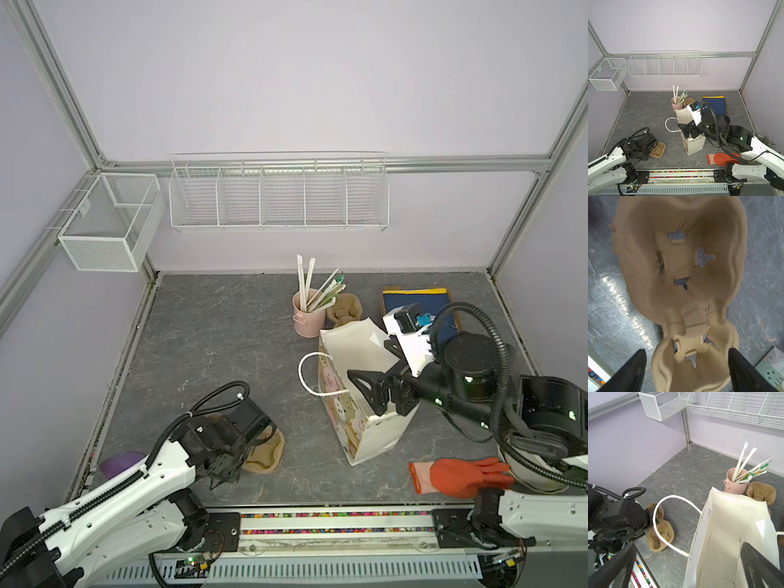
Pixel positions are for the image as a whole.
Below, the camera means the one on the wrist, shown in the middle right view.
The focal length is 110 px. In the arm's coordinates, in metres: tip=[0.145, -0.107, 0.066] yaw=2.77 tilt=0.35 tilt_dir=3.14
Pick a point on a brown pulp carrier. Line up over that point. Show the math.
Brown pulp carrier: pixel (678, 272)
Where the gripper would land: (669, 317)
Error right in the image ≈ 0.015 m
Error up in the image ≈ 0.056 m
Image right, in the arm's axes = (cos(yaw), sin(yaw)) = (cos(2.77), sin(2.77)) = (-0.932, 0.363)
Image up, in the arm's axes = (-sin(yaw), cos(yaw)) = (-0.363, -0.932)
Move = error right × image right + error up × image up = 0.015 × (-0.932, 0.363) + 0.056 × (-0.363, -0.932) = (-0.034, -0.047) m
Goal = tip + move = (0.145, -0.107) + (-0.034, -0.047) = (0.111, -0.154) m
Distance to move = √((-0.034)² + (-0.047)²) = 0.058 m
Lined up before moving (within 0.02 m)? 0.058 ≥ 0.02, so no
